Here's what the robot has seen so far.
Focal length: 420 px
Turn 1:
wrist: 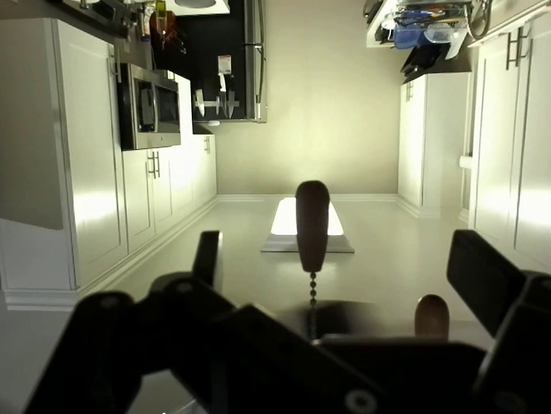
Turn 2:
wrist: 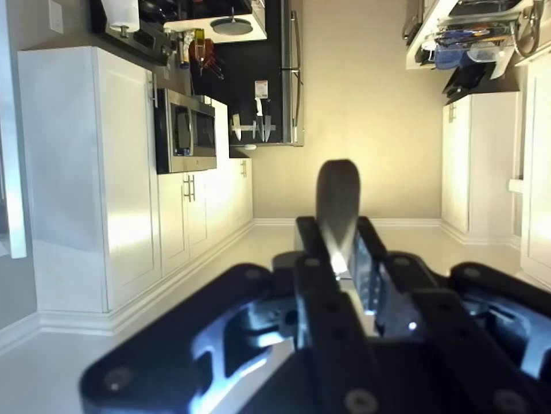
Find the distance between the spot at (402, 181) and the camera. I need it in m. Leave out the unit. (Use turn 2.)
4.04
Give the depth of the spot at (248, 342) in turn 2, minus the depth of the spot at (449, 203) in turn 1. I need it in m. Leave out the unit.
-3.39
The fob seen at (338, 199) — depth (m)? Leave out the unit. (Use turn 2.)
0.15
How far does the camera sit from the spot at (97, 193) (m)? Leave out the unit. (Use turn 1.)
1.79
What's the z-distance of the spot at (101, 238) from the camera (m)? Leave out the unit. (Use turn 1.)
1.81
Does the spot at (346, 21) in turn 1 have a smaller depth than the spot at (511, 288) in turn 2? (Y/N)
N
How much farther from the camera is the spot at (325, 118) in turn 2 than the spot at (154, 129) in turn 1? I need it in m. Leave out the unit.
1.73
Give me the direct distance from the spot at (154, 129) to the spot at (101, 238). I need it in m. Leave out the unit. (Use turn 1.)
0.80
